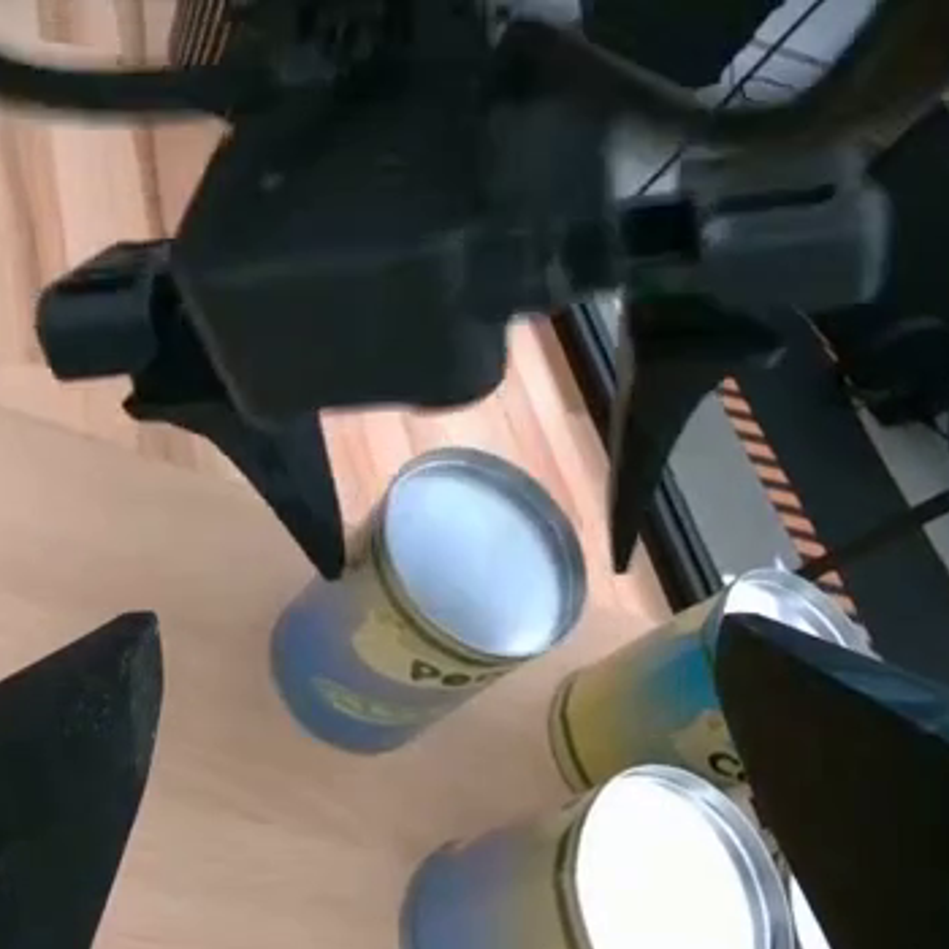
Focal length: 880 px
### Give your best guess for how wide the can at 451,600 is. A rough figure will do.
6 cm

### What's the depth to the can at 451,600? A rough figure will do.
24 cm

